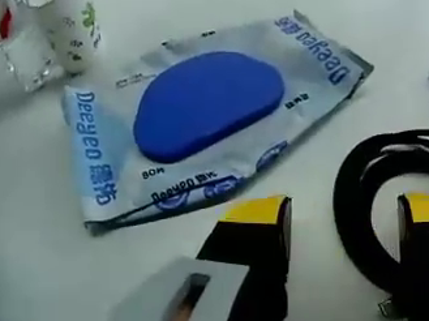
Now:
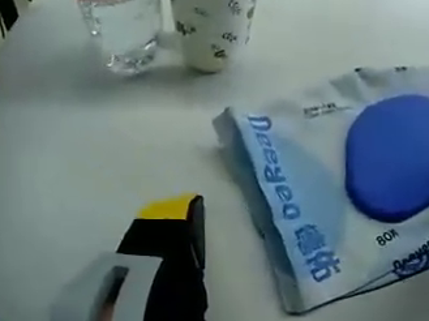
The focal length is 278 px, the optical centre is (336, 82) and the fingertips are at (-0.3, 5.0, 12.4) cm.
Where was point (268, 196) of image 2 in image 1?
[75, 144]
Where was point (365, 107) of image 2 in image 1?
[163, 71]
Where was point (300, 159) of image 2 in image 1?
[109, 118]
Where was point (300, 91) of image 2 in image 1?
[118, 69]
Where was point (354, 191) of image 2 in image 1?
[136, 138]
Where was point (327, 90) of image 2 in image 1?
[138, 64]
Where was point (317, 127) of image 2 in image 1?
[124, 93]
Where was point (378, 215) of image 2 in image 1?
[152, 157]
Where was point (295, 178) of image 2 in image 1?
[103, 131]
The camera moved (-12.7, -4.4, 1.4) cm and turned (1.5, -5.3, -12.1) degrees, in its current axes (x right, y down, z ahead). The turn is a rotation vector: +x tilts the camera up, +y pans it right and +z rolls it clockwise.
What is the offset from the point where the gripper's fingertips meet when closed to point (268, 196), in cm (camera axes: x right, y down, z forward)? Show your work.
Same point in image 1: (75, 144)
Lens distortion: too large to triangulate
Depth by eye ~ 11.3 cm
Right of the camera ~ -3.0 cm
Down from the camera ~ 5.0 cm
From the fingertips = (right, down, depth) - fingertips = (-3.0, 5.0, 11.3) - (-0.3, 5.0, 12.4) = (-2.7, 0.0, -1.1) cm
Is that point where the fingertips would close? maybe
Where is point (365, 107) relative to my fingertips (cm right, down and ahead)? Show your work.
Same point in image 1: (163, 71)
Lens distortion: too large to triangulate
Depth by eye ~ 17.4 cm
Right of the camera = (x - centre x) * depth / focal length = (365 - 336) * 17.4 / 278 = 1.8 cm
Down from the camera = (y - centre y) * depth / focal length = (107 - 82) * 17.4 / 278 = 1.6 cm
From the fingertips = (right, down, depth) - fingertips = (1.8, 1.6, 17.4) - (-0.3, 5.0, 12.4) = (2.1, -3.4, 5.0) cm
Is that point where the fingertips would close? no
